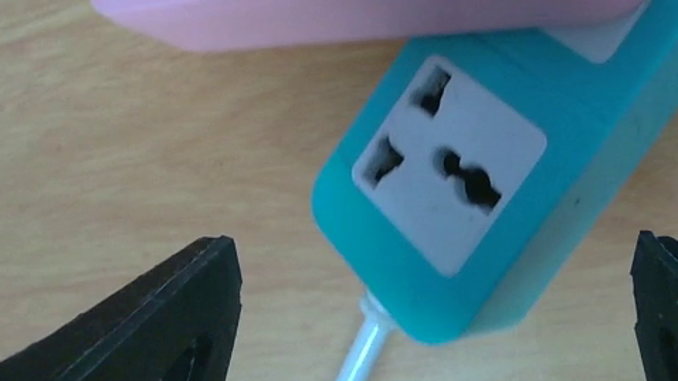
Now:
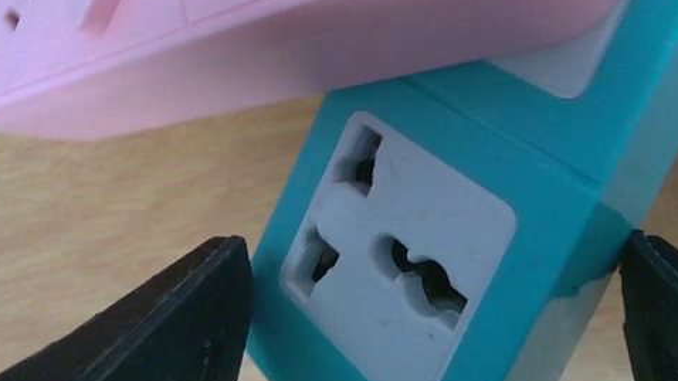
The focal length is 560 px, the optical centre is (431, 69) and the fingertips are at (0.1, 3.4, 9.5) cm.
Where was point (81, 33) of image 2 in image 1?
out of view
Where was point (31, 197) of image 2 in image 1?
[125, 102]
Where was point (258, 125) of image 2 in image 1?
[325, 53]
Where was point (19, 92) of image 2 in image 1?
out of view
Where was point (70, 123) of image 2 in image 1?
[197, 33]
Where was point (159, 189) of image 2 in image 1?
[236, 101]
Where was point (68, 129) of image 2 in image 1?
[191, 39]
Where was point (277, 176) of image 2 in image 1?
[337, 95]
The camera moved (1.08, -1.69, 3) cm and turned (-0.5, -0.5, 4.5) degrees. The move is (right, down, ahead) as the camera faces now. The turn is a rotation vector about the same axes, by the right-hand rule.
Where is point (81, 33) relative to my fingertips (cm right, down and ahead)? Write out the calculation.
Same point in image 1: out of view, so can't triangulate
Estimated depth ≈ 7.7 cm
Right of the camera = (x − centre x) × depth / focal length = (81 − 431) × 7.7 / 560 = -4.8 cm
Down from the camera = (y − centre y) × depth / focal length = (33 − 69) × 7.7 / 560 = -0.5 cm
From the fingertips = (right, down, depth) − fingertips = (-4.8, -0.5, 7.7) − (0.1, 3.4, 9.5) = (-4.9, -3.9, -1.8) cm
Is that point where the fingertips would close? no
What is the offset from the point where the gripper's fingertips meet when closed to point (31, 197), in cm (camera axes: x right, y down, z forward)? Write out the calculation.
Same point in image 1: (125, 102)
Lens distortion: small
Without the rotation = (125, 102) rotated by (0.5, 0.5, -4.5) degrees = (135, 121)
Disparity in x = 135 − 31 = 104 px
Pixels from centre = 135 − 431 = -296 px
Depth = (focal length × move right − pixels from centre × move ahead) / disparity = (560 × 1.08 − (-296) × 3) / 104 = (604.8 − (-888)) / 104 = 1492.8 / 104 = 14.4 cm
Right of the camera ≈ -10.5 cm
Down from the camera ≈ 3.3 cm
From the fingertips = (right, down, depth) − fingertips = (-10.5, 3.3, 14.4) − (0.1, 3.4, 9.5) = (-10.6, -0.1, 4.9) cm
Is that point where the fingertips would close? no
